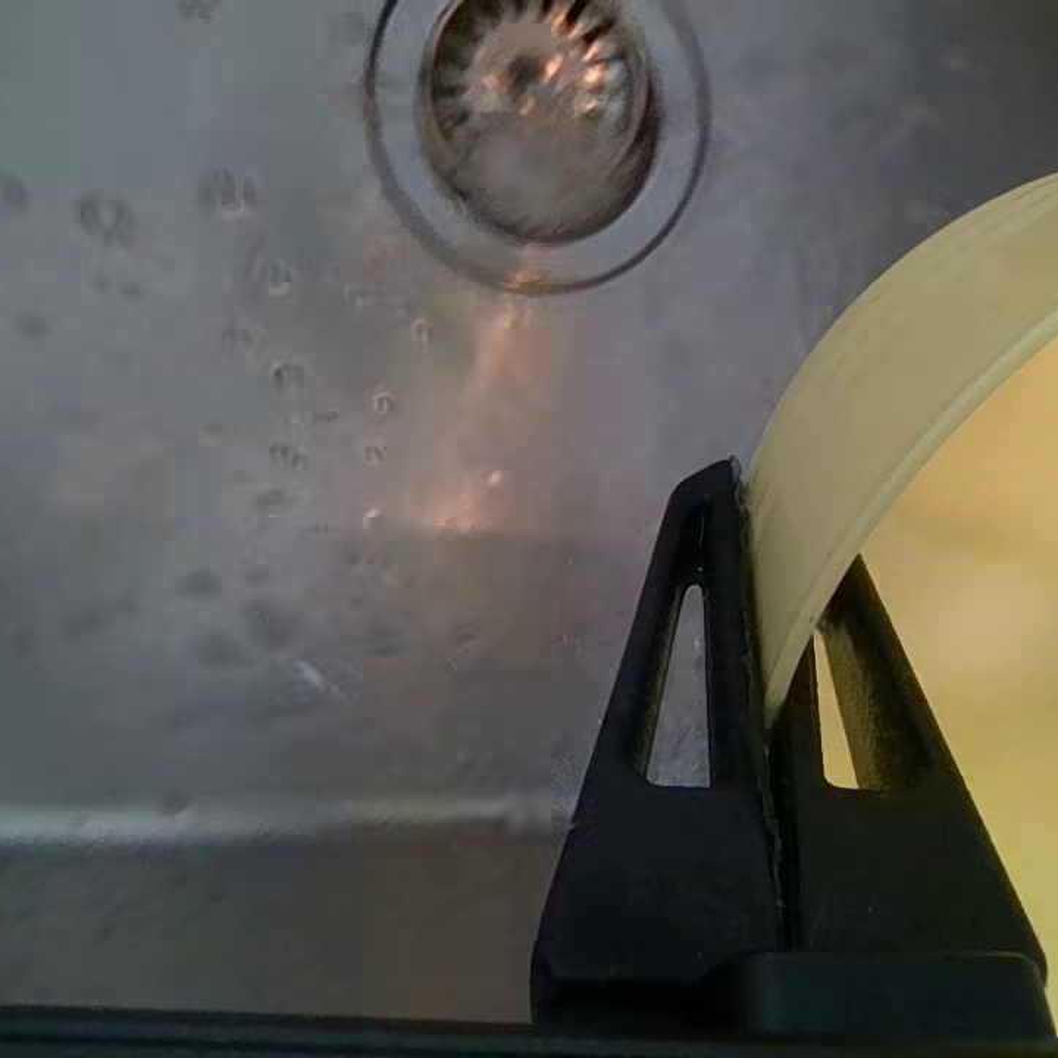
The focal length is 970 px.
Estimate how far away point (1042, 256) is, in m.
0.09
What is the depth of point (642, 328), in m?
0.38
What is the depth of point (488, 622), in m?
0.38
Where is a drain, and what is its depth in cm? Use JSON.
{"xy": [535, 118], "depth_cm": 34.3}
